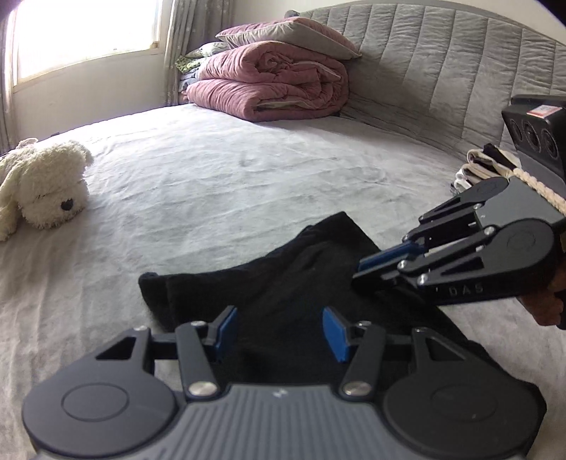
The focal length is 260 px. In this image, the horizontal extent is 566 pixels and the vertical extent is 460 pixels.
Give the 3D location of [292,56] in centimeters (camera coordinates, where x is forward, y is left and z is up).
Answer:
(80.4, -4.5, 72.4)

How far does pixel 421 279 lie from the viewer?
13.1 centimetres

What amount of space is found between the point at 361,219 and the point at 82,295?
0.336 metres

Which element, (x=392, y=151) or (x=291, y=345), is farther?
(x=392, y=151)

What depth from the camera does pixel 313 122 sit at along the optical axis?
2.827 ft

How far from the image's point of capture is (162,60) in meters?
1.678

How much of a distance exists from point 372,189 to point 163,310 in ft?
1.243

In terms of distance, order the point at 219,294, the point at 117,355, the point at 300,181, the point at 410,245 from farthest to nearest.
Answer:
the point at 300,181 → the point at 219,294 → the point at 410,245 → the point at 117,355

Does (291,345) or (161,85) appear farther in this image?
(161,85)

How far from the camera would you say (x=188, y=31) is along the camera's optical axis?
1.545m

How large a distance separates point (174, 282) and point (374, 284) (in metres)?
0.144

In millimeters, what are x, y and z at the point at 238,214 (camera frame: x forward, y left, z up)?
(326, 52, 44)

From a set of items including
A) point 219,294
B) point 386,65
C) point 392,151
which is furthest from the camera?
point 386,65

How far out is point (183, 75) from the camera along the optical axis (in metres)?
1.677

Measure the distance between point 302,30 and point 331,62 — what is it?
0.229 metres

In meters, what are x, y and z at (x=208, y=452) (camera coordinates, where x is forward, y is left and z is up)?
(0.038, 0.014, -0.038)

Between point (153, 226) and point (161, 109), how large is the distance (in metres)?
1.149

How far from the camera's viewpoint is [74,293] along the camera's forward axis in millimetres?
191

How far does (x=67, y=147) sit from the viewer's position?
268 millimetres

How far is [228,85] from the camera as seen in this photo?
33.95 inches

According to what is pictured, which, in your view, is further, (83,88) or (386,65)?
(83,88)

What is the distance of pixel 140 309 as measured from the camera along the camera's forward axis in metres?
0.194

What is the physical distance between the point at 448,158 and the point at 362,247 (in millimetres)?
672
